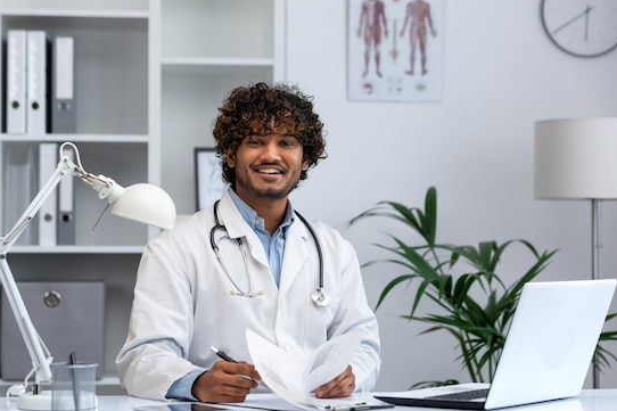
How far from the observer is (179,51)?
3.77 metres

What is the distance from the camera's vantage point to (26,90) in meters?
3.42

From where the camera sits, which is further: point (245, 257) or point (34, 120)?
point (34, 120)

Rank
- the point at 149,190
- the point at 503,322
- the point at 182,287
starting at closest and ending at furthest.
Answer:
the point at 149,190 → the point at 182,287 → the point at 503,322

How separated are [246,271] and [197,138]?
146cm

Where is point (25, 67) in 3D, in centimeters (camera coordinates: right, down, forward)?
(-93, -45, 341)

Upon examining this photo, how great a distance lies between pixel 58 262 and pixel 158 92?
749 millimetres

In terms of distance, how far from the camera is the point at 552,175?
3406 millimetres

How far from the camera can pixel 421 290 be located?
126 inches

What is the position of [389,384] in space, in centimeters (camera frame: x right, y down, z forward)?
(29, 64, 373)

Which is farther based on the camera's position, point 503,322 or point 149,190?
point 503,322

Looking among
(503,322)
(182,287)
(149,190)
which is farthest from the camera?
(503,322)

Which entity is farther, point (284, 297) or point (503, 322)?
point (503, 322)

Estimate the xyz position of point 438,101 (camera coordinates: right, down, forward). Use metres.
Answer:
(0.47, -0.38, 3.77)

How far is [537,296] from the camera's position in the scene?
1.81 m

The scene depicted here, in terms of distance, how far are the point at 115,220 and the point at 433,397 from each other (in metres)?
2.03

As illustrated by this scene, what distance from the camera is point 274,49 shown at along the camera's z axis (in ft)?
11.6

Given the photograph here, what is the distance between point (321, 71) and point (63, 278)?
46.6 inches

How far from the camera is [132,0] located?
12.3 feet

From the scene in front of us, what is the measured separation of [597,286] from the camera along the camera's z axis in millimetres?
1958

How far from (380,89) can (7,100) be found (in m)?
1.29

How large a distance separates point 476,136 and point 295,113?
4.74ft

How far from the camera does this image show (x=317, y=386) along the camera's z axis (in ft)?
6.32
